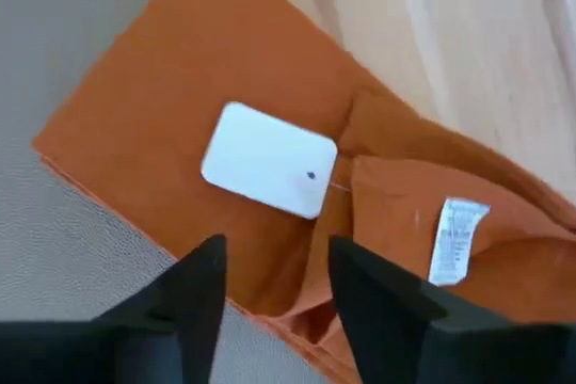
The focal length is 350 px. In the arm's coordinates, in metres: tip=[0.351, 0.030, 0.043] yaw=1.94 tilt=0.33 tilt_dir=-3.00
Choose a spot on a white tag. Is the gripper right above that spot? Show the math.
White tag: at (268, 160)
Where the gripper would land: (267, 229)
Error right in the image ≈ -0.001 m
Error up in the image ≈ 0.029 m
Image right, in the arm's axes = (cos(yaw), sin(yaw)) = (cos(1.94), sin(1.94)) = (-0.361, 0.933)
Image up, in the arm's axes = (-sin(yaw), cos(yaw)) = (-0.933, -0.361)
Move = error right * image right + error up * image up = -0.001 * (-0.361, 0.933) + 0.029 * (-0.933, -0.361) = (-0.027, -0.011) m
New position = tip + move = (0.351, 0.030) + (-0.027, -0.011) = (0.324, 0.019) m
Distance to move = sqrt((-0.027)^2 + (-0.011)^2) = 0.029 m
Lined up (within 0.02 m)? 0.029 >= 0.02, so no
